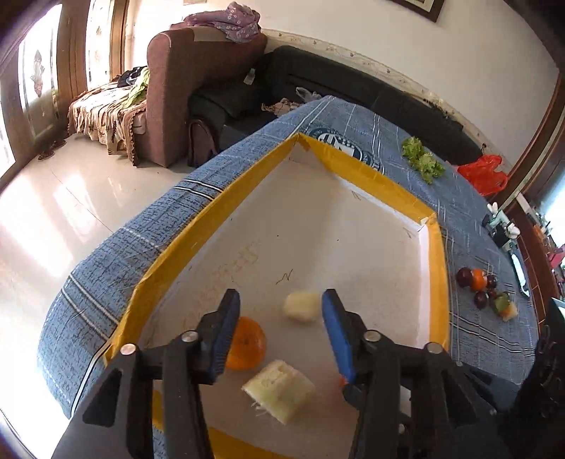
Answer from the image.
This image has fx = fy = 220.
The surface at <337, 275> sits 20 centimeters from the camera.
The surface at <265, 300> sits 16 centimeters from the camera.
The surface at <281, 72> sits 120 centimeters from the camera.
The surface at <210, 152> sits 120 centimeters from the camera.
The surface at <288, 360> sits 14 centimeters from the camera.
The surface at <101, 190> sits 106 centimeters from the camera.
